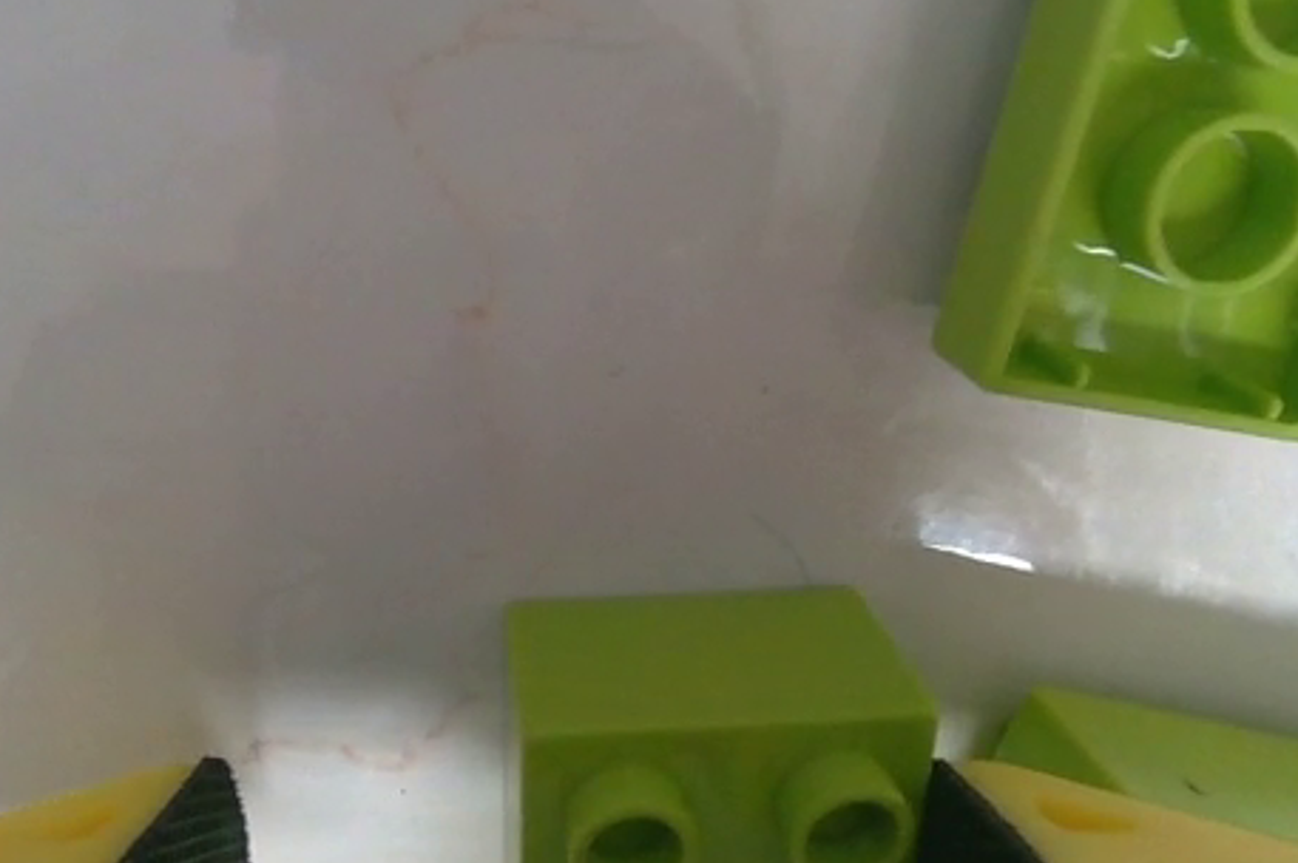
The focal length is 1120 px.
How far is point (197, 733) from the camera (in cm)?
9.9
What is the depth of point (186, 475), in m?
0.09
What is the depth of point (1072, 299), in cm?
8.5
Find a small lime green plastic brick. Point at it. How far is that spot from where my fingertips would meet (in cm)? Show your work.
Where the fingertips would meet: pixel (574, 817), depth: about 9.4 cm
Small lime green plastic brick: pixel (728, 750), depth: about 8.3 cm
Forward = object depth - fingertip depth = 8.3 - 9.4 = -1.1 cm
Right of the fingertips: about 1.1 cm
Down from the fingertips: about -0.9 cm
Total distance = sqrt(forward^2 + right^2 + down^2) = sqrt((-1.1)^2 + 1.1^2 + (-0.9)^2) = 1.8 cm
